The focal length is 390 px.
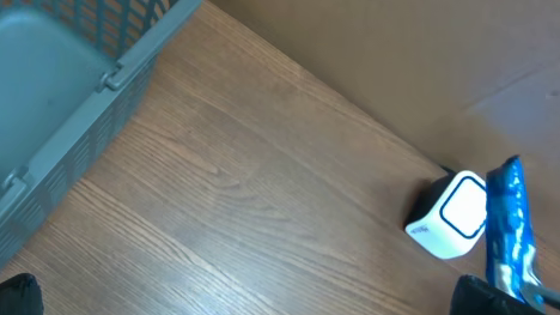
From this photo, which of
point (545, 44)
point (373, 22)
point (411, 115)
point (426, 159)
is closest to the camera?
point (545, 44)

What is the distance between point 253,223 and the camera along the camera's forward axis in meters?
0.576

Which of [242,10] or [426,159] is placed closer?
[242,10]

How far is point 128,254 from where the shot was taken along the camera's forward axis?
496 mm

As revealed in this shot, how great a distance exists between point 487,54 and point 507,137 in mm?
160

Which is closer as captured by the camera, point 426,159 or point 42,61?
point 42,61

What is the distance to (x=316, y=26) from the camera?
63.9 cm

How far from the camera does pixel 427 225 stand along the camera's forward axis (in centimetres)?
63.5

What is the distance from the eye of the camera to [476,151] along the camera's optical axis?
0.687 m

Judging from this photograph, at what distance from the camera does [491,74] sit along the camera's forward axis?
56.3cm

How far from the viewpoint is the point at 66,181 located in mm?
397

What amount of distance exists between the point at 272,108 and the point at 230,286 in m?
0.292

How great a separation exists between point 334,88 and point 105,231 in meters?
0.451

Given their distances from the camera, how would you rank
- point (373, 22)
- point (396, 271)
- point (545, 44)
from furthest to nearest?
point (396, 271), point (373, 22), point (545, 44)

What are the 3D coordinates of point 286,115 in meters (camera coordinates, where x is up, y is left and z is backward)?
(0.070, -0.009, -0.659)

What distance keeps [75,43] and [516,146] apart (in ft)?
2.260

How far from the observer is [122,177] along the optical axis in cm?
52.3

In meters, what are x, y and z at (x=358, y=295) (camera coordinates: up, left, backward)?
(-0.211, -0.118, -0.605)

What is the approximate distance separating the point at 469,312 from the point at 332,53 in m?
0.617

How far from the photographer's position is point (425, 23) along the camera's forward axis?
0.548 m

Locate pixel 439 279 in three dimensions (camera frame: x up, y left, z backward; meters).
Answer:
(-0.204, -0.264, -0.671)

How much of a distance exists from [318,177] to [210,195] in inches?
7.29
